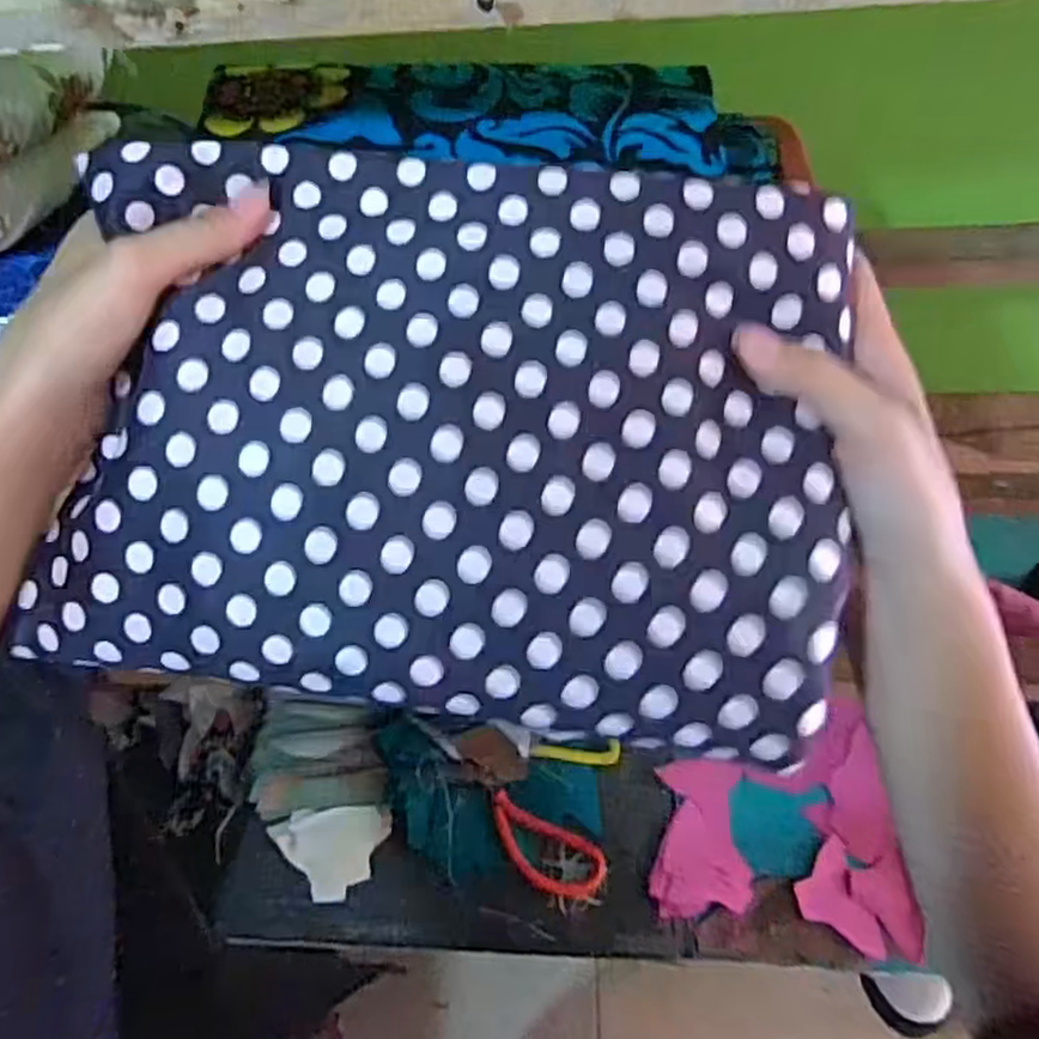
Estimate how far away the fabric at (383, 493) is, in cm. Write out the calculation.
Edge pixels: (36, 545), (835, 652)
Actual size ≈ 27.1 cm
Size in pixels = sqrt((835 - 36)^2 + (652 - 545)^2) = 806 px
Focal length ≈ 820 px
Depth = focal length * actual size / size in pixels = 820 * 27.1 / 806 = 27.6 cm
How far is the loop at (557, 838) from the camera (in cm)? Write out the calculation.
Edge pixels: (490, 808), (607, 879)
Actual size ≈ 11.9 cm
Size in pixels = sqrt((607 - 490)^2 + (879 - 808)^2) = 137 px
Depth = focal length * actual size / size in pixels = 820 * 11.9 / 137 = 71.2 cm
